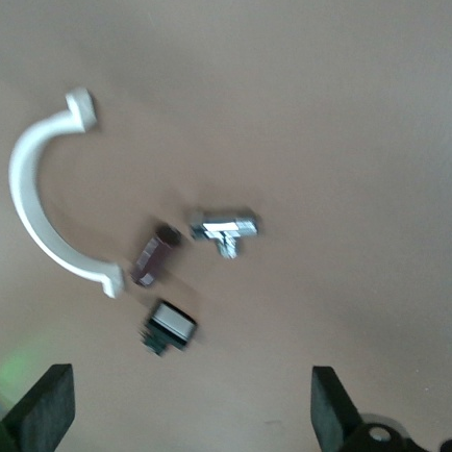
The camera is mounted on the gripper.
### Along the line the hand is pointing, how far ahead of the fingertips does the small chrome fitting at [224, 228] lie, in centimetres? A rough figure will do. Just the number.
20

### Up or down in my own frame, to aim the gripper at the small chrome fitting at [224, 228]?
up

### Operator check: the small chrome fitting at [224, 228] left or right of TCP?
right

